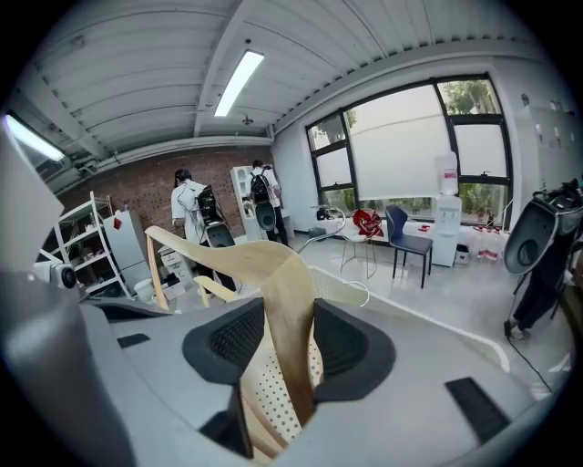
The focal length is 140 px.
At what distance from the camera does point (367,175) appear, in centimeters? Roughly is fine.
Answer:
Roughly 224 centimeters.
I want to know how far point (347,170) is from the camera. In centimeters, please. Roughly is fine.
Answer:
It's about 250 centimeters away.
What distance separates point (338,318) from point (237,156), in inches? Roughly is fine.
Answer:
About 148 inches, straight-line.
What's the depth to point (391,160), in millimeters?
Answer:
About 1835 millimeters from the camera.
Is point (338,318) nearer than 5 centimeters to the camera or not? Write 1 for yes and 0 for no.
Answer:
0
